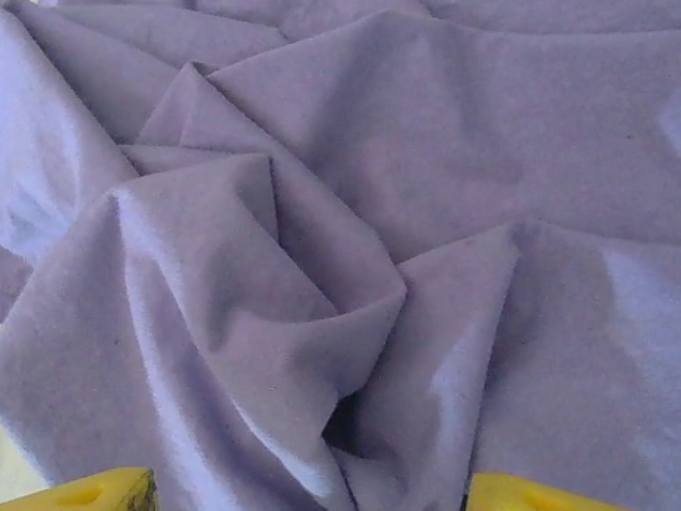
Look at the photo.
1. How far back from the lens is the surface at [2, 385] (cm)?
Roughly 18.4 centimetres
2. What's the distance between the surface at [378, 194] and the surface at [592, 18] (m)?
Roughly 0.091 metres
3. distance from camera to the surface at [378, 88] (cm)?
Roughly 20.4 centimetres
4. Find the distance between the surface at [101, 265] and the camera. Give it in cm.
Roughly 18.7 centimetres
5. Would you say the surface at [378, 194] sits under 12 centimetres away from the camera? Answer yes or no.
No
